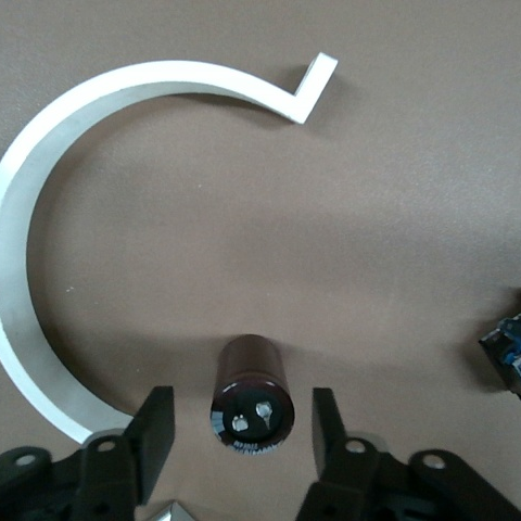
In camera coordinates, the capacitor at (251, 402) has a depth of 5.7 in.
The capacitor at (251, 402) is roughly 1.0 in across.
